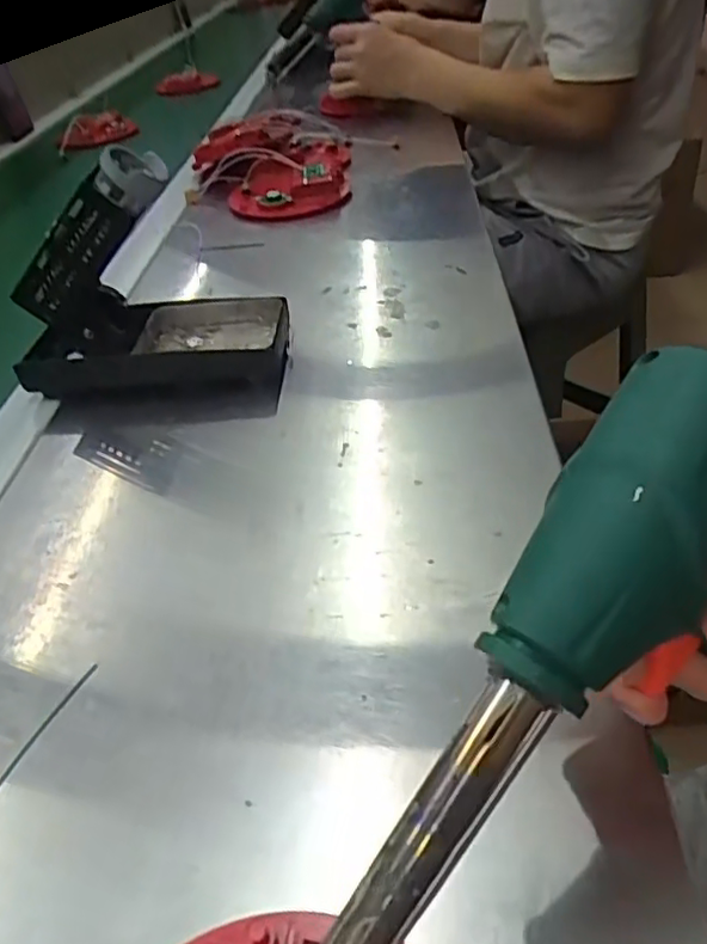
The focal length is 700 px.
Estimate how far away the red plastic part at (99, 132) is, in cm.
115.7
